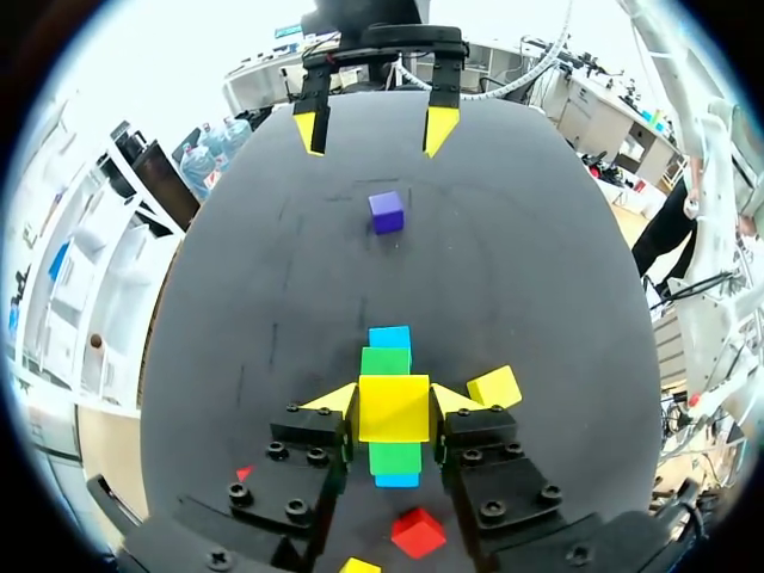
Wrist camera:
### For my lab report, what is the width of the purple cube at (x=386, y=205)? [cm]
Approx. 3.0 centimetres

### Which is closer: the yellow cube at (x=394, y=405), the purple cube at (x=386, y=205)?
The yellow cube

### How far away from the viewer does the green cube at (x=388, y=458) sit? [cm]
Approx. 12.4 centimetres

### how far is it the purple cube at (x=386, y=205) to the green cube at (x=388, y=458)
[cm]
Approx. 22.0 centimetres

